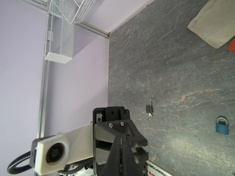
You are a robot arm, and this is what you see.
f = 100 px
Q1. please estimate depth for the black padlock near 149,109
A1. The black padlock near 149,109 is at a depth of 0.458 meters.

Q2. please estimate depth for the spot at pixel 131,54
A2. The spot at pixel 131,54 is at a depth of 0.569 meters.

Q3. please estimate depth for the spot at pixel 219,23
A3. The spot at pixel 219,23 is at a depth of 0.280 meters.

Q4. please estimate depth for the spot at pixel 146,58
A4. The spot at pixel 146,58 is at a depth of 0.488 meters.

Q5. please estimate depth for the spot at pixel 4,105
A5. The spot at pixel 4,105 is at a depth of 0.474 meters.

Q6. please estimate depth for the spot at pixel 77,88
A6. The spot at pixel 77,88 is at a depth of 0.660 meters.

